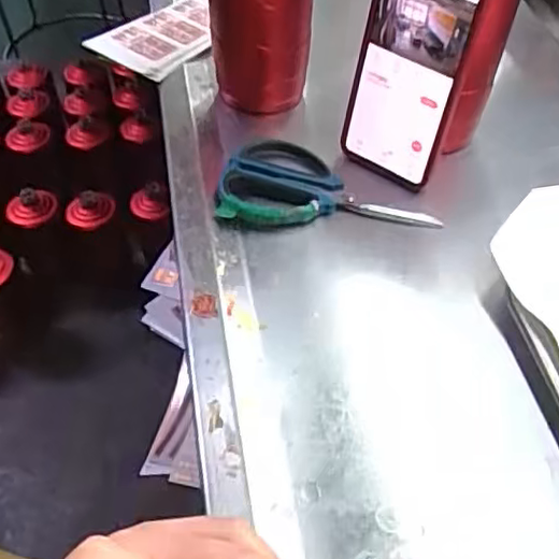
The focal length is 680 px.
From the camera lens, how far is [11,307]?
3.812 ft

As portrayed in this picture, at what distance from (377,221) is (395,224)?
13mm

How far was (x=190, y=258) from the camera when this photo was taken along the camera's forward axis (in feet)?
1.551

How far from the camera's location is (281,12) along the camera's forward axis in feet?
1.697

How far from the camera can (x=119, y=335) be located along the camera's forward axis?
1169 millimetres

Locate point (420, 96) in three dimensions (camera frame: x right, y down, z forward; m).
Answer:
(0.104, -0.135, 0.487)

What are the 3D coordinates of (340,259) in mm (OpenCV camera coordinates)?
(44, -14, 480)

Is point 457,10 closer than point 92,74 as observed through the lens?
Yes

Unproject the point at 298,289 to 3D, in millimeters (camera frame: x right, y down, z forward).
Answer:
(13, 7, 464)

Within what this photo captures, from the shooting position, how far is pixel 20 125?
48.59 inches

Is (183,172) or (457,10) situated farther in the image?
(183,172)

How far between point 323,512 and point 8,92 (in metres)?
1.222

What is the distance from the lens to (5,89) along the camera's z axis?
1343 mm

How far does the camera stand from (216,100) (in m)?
0.602

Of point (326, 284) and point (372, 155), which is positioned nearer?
point (326, 284)

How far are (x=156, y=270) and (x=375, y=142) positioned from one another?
35.6cm

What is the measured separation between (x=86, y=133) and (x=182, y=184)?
2.643 ft

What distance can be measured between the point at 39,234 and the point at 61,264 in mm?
62

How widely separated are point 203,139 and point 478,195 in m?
0.230

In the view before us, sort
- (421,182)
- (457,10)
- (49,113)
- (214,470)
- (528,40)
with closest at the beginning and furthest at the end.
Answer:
(214,470)
(457,10)
(421,182)
(528,40)
(49,113)

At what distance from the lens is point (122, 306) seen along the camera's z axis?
3.926 ft

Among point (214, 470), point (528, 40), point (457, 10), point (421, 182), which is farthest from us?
point (528, 40)

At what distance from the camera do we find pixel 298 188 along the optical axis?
511 mm
